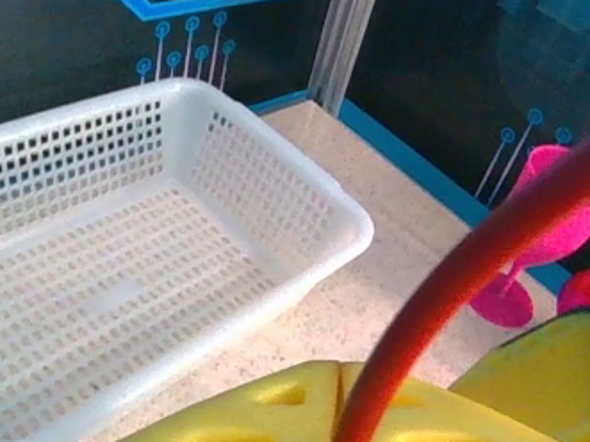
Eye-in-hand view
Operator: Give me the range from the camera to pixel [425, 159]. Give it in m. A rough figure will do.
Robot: 0.87m
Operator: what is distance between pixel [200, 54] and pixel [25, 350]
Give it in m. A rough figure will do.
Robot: 0.36m
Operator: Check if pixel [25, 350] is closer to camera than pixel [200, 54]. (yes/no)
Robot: Yes
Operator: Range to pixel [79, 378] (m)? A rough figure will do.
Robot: 0.54m
